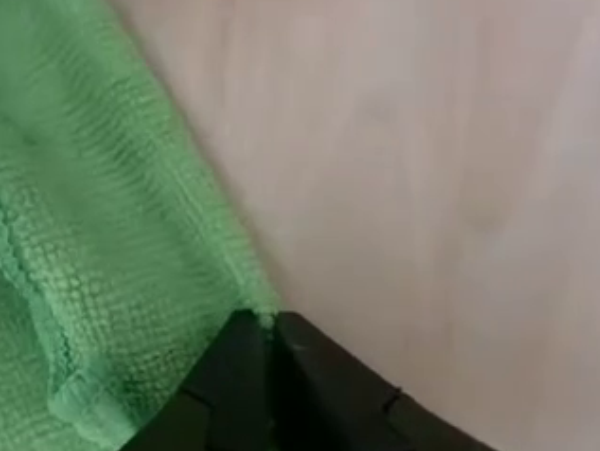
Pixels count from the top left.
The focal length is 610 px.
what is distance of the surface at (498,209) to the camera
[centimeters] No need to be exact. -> 12 cm
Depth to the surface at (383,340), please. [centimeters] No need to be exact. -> 12 cm
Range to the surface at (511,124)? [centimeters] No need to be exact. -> 12 cm
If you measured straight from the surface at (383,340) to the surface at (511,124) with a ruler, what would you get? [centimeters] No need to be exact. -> 5 cm
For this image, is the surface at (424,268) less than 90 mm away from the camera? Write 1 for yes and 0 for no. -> 0
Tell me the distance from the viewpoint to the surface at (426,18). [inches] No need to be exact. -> 5 in
